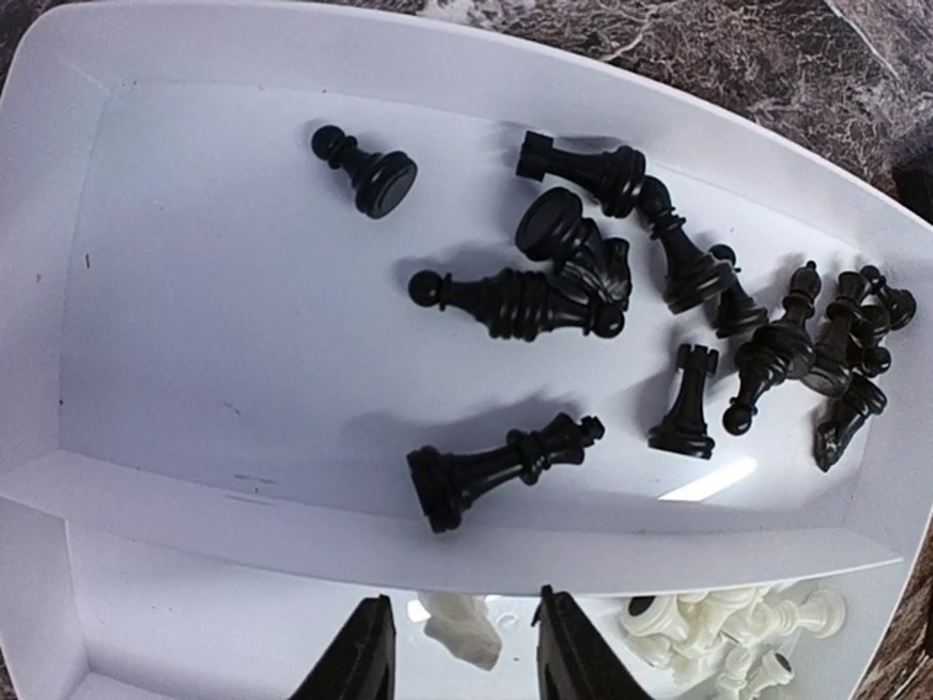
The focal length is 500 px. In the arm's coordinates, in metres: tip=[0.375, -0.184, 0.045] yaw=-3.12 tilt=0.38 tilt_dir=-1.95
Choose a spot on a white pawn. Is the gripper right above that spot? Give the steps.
White pawn: at (646, 616)
Spot straight below the gripper: (448, 558)
Offset right in the image ≈ 0.052 m
Offset up in the image ≈ -0.021 m
Image right, in the arm's axes = (cos(yaw), sin(yaw)) = (cos(-3.12), sin(-3.12)) = (-1.000, -0.022)
Image up, in the arm's axes = (-sin(yaw), cos(yaw)) = (0.022, -1.000)
Move = offset right × image right + offset up × image up = 0.052 × (-1.000, -0.022) + (-0.021) × (0.022, -1.000) = (-0.052, 0.020) m
Target = tip + move = (0.375, -0.184) + (-0.052, 0.020) = (0.323, -0.164) m
Length of the move = √((-0.052)² + 0.020²) = 0.056 m
Lined up (within 0.02 m)? 0.056 ≥ 0.02, so no
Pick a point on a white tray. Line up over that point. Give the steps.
White tray: at (244, 368)
Spot straight below the gripper: (448, 558)
Offset right in the image ≈ -0.047 m
Offset up in the image ≈ 0.050 m
Image right, in the arm's axes = (cos(yaw), sin(yaw)) = (cos(-3.12), sin(-3.12)) = (-1.000, -0.022)
Image up, in the arm's axes = (-sin(yaw), cos(yaw)) = (0.022, -1.000)
Move = offset right × image right + offset up × image up = -0.047 × (-1.000, -0.022) + 0.050 × (0.022, -1.000) = (0.048, -0.049) m
Target = tip + move = (0.375, -0.184) + (0.048, -0.049) = (0.423, -0.233) m
Length of the move = √(0.048² + (-0.049)²) = 0.069 m
Lined up already (within 0.02 m)? 0.069 ≥ 0.02, so no
